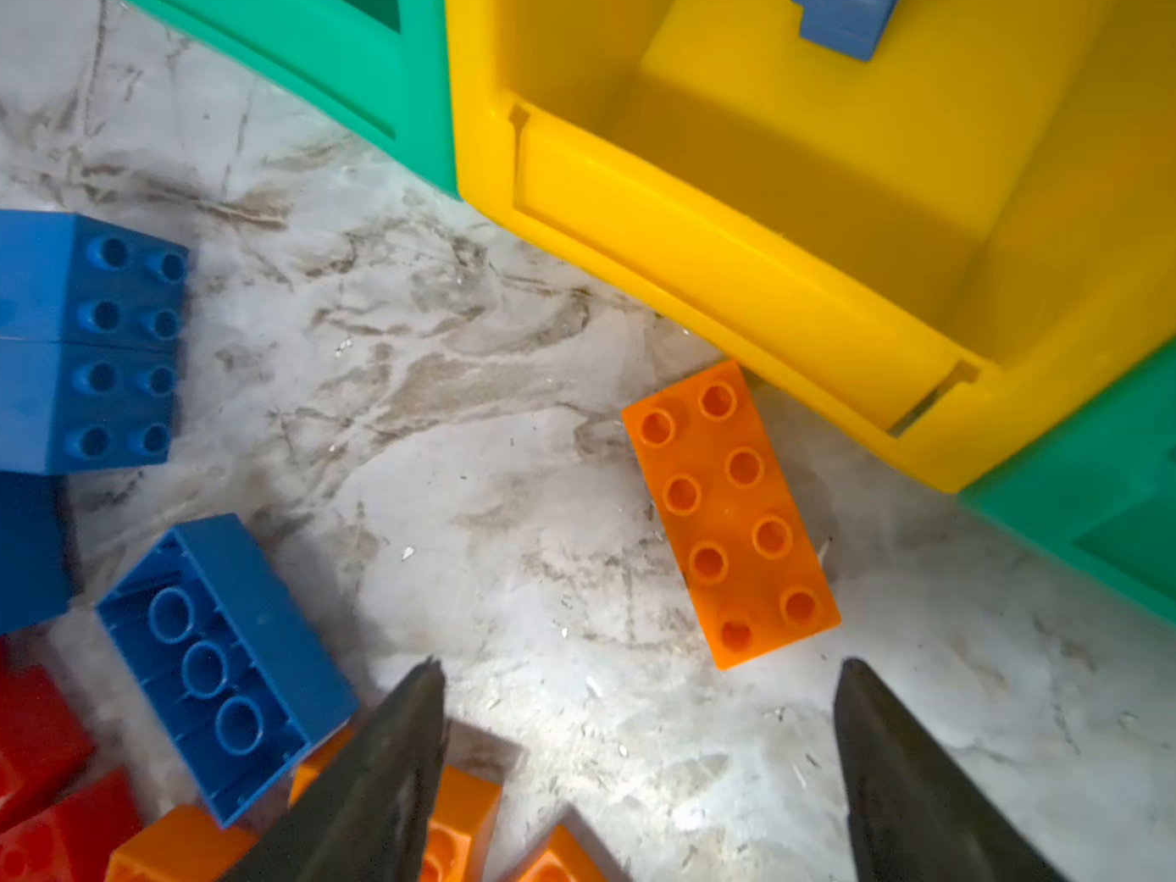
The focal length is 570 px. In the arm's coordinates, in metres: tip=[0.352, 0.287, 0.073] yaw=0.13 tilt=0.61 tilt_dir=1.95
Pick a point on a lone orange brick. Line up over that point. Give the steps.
Lone orange brick: at (729, 513)
Where the gripper would land: (677, 606)
Offset right in the image ≈ 0.013 m
Offset up in the image ≈ 0.023 m
Image right, in the arm's axes = (cos(yaw), sin(yaw)) = (cos(0.13), sin(0.13)) = (0.992, 0.130)
Image up, in the arm's axes = (-sin(yaw), cos(yaw)) = (-0.130, 0.992)
Move = offset right × image right + offset up × image up = 0.013 × (0.992, 0.130) + 0.023 × (-0.130, 0.992) = (0.010, 0.025) m
Target = tip + move = (0.352, 0.287) + (0.010, 0.025) = (0.362, 0.312) m
Length of the move = √(0.010² + 0.025²) = 0.027 m
Lined up already (within 0.02 m)? 0.027 ≥ 0.02, so no
